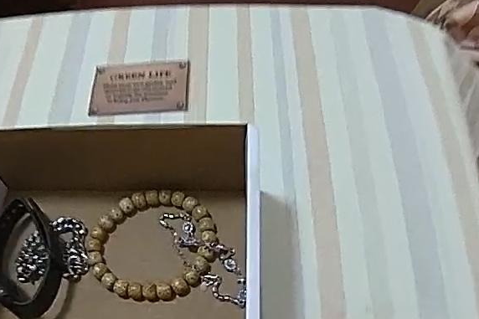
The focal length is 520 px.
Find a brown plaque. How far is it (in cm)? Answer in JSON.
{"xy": [141, 90], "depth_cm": 37.6}
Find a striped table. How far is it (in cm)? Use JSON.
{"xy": [357, 151], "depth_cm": 34.8}
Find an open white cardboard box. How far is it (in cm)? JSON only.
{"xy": [254, 202], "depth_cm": 25.0}
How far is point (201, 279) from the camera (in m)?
0.303
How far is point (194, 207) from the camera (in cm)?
31.9
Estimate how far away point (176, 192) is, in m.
0.322
